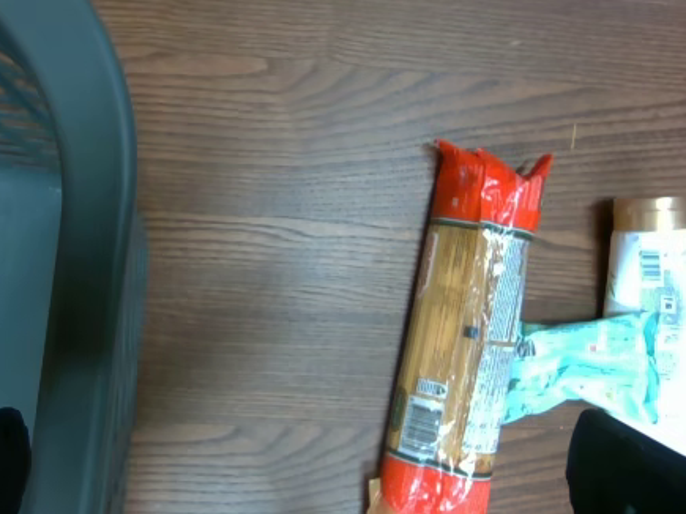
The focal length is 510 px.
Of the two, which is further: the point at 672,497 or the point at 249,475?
the point at 249,475

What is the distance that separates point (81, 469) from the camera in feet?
0.418

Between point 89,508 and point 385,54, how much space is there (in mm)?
373

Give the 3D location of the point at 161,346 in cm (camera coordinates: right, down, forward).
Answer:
(-13.9, 6.8, 38.0)

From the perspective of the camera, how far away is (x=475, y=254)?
37.9 centimetres

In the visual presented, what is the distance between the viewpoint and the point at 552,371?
40.7 centimetres

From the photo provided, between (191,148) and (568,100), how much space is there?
12.09 inches

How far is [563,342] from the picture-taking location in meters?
0.408

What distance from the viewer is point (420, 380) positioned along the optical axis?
0.388m

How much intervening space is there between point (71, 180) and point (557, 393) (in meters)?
0.388

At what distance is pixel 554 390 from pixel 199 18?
39.3 centimetres

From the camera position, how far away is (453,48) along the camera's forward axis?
1.373 feet

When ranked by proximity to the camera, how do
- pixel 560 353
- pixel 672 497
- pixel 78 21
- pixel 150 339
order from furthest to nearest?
pixel 560 353 → pixel 150 339 → pixel 78 21 → pixel 672 497

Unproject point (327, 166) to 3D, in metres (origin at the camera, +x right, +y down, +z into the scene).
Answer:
(-0.013, -0.071, 0.401)

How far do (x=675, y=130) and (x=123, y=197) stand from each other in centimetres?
47.7

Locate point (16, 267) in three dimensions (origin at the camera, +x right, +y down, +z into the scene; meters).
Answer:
(-0.234, 0.007, 0.343)

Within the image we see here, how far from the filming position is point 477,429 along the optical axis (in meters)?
0.387

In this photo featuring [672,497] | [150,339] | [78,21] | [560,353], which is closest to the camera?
[672,497]

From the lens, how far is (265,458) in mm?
396

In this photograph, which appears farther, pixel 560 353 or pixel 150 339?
pixel 560 353

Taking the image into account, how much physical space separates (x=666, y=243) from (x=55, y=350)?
1.374 ft

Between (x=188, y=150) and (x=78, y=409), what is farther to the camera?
(x=188, y=150)

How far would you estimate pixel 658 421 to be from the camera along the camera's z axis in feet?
1.358
